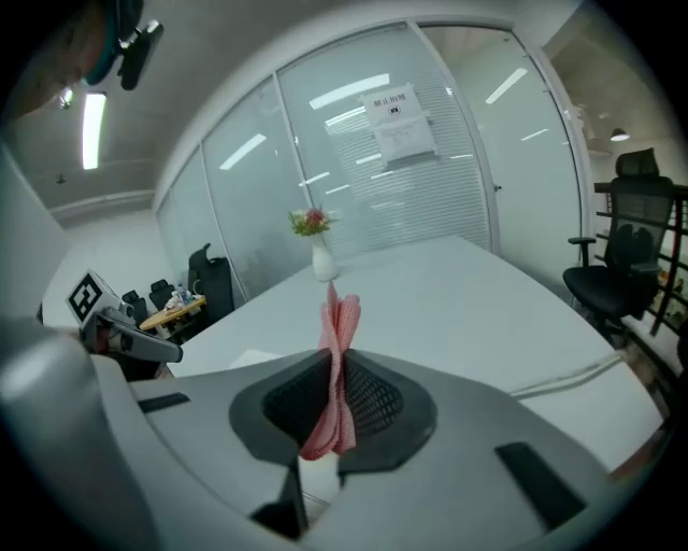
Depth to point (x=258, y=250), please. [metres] 1.470
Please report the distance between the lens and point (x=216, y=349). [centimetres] 36.5
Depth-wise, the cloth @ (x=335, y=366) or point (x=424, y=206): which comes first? cloth @ (x=335, y=366)
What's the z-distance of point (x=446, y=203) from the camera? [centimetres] 84.2
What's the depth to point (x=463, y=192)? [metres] 0.786
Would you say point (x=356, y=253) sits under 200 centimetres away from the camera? Yes.
